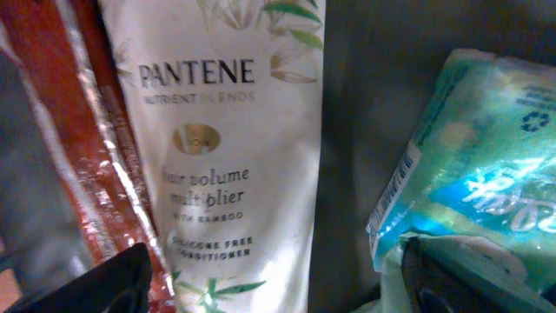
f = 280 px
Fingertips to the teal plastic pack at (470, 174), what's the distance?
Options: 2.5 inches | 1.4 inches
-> 2.5 inches
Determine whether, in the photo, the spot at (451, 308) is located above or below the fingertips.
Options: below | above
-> below
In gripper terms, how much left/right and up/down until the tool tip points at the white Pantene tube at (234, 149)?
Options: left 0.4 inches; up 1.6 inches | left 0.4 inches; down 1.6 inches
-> left 0.4 inches; up 1.6 inches
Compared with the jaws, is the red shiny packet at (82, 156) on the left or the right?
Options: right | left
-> left
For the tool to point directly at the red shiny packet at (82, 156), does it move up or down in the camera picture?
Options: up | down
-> up
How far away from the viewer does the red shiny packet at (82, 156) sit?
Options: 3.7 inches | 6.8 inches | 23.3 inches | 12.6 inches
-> 3.7 inches
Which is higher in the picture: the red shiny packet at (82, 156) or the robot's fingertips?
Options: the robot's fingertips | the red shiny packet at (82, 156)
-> the red shiny packet at (82, 156)
